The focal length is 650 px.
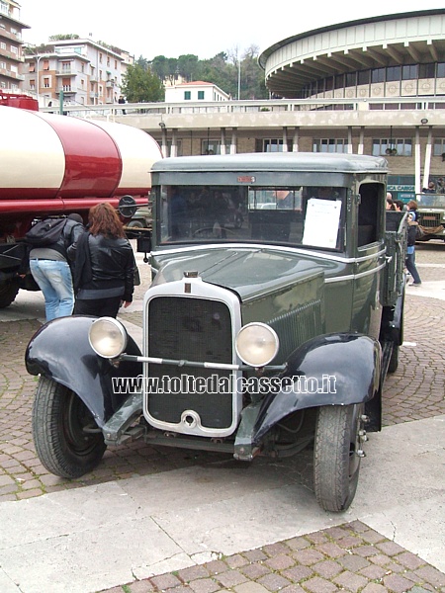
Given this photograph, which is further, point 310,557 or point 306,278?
point 306,278

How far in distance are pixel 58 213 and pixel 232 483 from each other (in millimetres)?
5844

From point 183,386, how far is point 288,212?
1625 millimetres

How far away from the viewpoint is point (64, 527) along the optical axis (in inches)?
146

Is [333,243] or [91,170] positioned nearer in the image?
[333,243]

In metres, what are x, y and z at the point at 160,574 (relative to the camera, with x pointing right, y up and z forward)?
(-0.31, -1.40, 3.27)

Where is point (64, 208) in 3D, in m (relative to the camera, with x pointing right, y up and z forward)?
(-2.14, 1.20, 8.79)

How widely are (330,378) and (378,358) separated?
0.47 metres

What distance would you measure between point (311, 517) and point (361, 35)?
47.5 metres

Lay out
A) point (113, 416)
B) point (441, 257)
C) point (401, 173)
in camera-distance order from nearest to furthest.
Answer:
point (113, 416)
point (441, 257)
point (401, 173)

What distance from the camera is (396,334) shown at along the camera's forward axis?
6.85 metres

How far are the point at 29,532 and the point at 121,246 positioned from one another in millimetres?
3137

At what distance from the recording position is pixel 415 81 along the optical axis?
4709 cm

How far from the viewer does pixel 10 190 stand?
7.91 meters

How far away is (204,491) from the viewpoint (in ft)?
13.6

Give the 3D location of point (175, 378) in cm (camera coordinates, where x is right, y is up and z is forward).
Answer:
(-29, -50, 400)

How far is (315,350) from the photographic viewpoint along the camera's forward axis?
404 centimetres

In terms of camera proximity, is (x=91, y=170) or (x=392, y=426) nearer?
(x=392, y=426)

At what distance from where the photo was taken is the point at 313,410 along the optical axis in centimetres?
414

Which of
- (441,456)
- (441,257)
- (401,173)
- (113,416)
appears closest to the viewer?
(113,416)

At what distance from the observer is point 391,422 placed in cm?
560

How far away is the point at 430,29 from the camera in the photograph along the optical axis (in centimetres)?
4359

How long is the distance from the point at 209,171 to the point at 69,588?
3.06m
